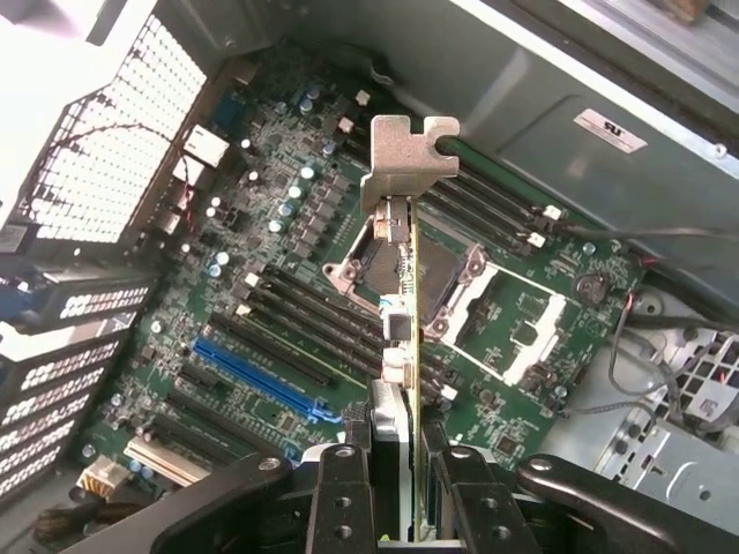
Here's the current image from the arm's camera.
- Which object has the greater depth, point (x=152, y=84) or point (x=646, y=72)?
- point (x=152, y=84)
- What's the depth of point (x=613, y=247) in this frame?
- ~311 mm
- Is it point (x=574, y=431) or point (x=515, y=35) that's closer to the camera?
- point (x=515, y=35)
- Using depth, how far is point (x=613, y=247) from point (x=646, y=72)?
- ~176 mm
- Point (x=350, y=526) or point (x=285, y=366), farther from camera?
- point (x=285, y=366)
